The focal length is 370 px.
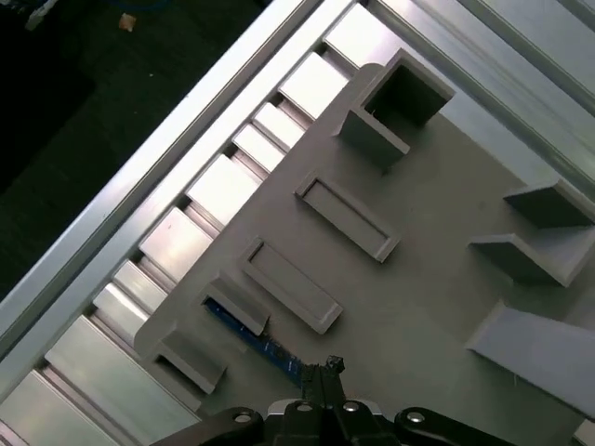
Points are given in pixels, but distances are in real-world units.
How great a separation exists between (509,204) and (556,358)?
3.41 inches

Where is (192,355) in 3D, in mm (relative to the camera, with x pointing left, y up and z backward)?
(52, -64, -185)

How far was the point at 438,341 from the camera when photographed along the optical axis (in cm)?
19.9

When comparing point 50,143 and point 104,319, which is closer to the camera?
point 104,319

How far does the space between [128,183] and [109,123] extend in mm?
954

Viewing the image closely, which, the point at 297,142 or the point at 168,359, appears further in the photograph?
the point at 297,142

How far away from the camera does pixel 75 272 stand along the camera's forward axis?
8.14 inches

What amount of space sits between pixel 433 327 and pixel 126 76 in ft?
3.62

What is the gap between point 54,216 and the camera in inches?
39.56

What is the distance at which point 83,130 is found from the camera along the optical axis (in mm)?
1016

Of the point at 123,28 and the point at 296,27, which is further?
the point at 123,28

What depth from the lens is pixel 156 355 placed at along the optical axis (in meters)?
0.17

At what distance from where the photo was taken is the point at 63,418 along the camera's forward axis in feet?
0.66

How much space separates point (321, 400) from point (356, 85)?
163 mm

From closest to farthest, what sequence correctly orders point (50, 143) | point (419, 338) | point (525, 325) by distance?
point (525, 325) → point (419, 338) → point (50, 143)

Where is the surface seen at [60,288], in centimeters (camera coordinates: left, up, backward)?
(13.3, -3.4, -20.6)

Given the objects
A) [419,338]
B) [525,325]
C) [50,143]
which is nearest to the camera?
[525,325]

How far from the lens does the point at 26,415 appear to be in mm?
201

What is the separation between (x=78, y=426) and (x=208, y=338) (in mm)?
89

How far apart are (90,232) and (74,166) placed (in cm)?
96.2

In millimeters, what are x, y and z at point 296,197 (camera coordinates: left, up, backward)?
(0, 17, -201)

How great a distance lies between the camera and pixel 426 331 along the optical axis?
7.85 inches

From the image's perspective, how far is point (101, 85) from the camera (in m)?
1.02
